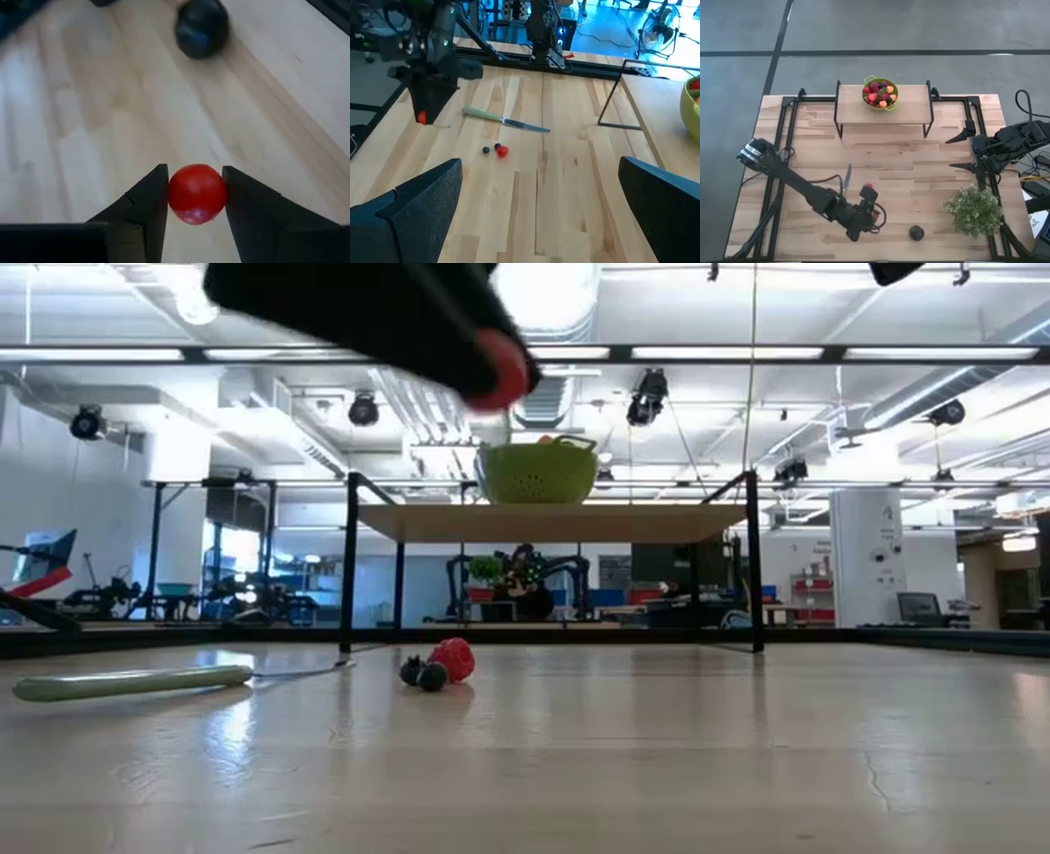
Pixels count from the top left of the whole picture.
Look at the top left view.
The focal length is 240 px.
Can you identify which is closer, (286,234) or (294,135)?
(286,234)

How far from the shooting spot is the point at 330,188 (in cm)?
17.3

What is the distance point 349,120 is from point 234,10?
0.162 metres

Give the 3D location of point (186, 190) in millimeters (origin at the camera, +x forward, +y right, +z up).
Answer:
(90, 4, -22)

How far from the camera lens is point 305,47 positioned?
0.216m

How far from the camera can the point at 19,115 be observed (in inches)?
13.64

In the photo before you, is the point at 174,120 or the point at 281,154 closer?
the point at 281,154

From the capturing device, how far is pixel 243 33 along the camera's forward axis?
0.246 meters

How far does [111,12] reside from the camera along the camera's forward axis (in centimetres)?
34.2

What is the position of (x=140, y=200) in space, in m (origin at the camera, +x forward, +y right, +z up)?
(0.071, -0.010, -0.021)

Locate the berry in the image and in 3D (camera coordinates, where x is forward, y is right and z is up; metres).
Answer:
(196,194), at (0.089, 0.008, -0.024)

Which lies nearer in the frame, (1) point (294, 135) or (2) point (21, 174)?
(1) point (294, 135)

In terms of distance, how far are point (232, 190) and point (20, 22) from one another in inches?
19.89

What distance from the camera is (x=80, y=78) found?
32.0 centimetres

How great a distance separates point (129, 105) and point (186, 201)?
7.85 inches

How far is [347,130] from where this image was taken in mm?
181

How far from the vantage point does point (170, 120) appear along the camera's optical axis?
24.5 centimetres

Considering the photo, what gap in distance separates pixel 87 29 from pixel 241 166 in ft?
0.984
